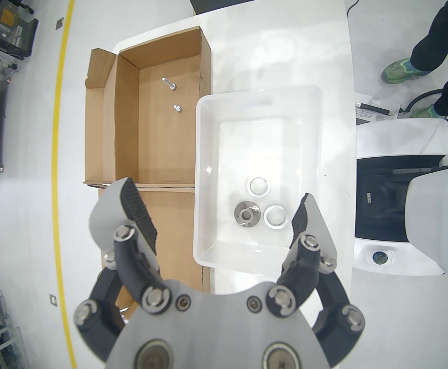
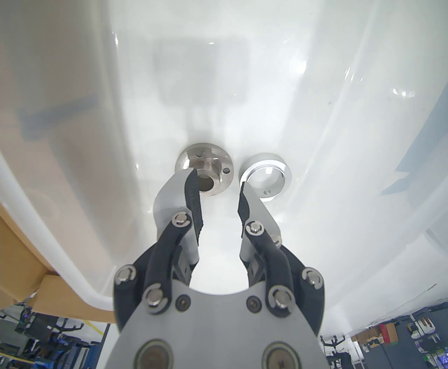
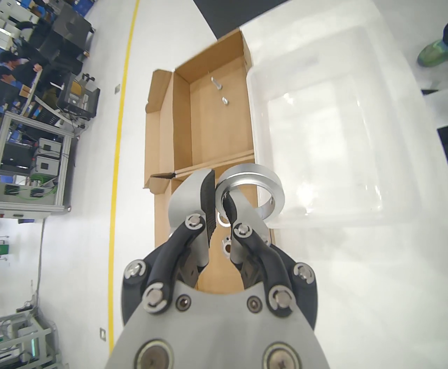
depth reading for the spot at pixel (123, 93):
83.5 in
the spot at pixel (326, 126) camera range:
12.7 in
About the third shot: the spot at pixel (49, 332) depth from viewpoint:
90.0 in
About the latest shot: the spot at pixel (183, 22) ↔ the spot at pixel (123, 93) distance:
44.2 in
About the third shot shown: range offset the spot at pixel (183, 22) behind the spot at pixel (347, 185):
58.3 in
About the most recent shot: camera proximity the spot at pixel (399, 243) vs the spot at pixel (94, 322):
the spot at pixel (399, 243)
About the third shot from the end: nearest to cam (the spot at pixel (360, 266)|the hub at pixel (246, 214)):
the hub at pixel (246, 214)
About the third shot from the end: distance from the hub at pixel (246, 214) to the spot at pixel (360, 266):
23.7 in
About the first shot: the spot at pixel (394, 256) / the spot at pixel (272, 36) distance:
31.0 in
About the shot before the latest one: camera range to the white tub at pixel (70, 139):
3.6 in
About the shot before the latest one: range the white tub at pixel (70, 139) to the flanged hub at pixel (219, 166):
4.0 in
